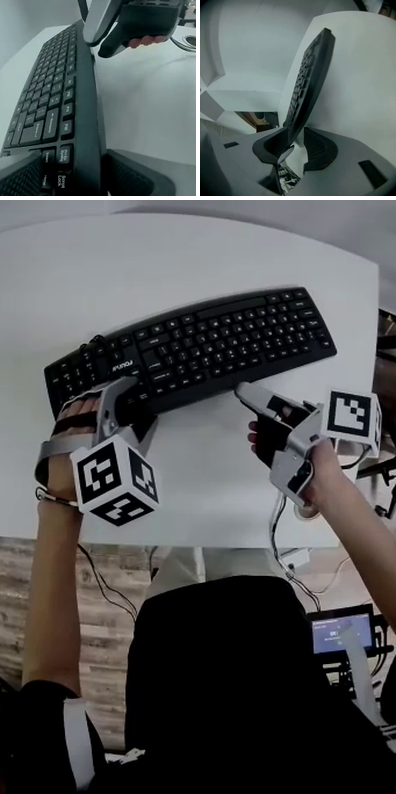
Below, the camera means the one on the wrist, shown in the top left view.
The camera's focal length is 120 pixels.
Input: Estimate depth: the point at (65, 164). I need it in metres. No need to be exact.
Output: 0.10
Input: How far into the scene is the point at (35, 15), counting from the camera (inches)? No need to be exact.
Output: 21
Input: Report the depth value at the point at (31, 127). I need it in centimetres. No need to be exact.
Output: 12
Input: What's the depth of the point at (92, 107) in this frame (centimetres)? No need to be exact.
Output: 12
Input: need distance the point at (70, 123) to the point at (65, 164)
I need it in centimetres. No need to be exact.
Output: 4
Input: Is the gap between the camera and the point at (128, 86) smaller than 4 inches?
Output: no
